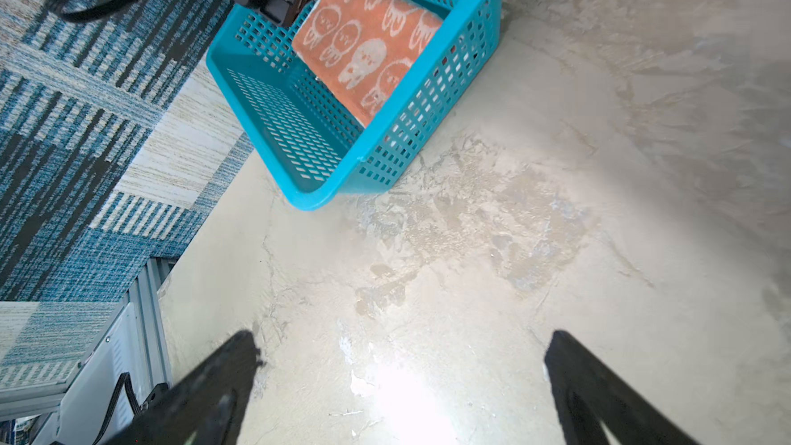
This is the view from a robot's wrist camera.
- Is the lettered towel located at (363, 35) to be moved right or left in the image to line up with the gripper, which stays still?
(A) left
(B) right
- (B) right
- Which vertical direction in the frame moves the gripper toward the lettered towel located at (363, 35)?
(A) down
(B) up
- (B) up
